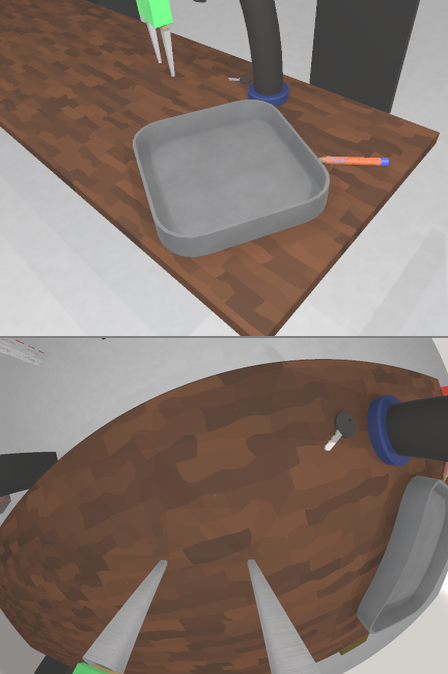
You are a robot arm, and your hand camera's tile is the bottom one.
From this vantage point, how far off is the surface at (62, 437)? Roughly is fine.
Its depth is about 92 centimeters.

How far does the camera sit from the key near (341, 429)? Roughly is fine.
Around 14 centimeters.

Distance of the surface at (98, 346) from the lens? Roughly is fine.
Close to 75 centimeters.

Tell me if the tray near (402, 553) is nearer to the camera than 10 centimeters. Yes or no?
no

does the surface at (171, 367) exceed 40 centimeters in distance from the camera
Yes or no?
yes

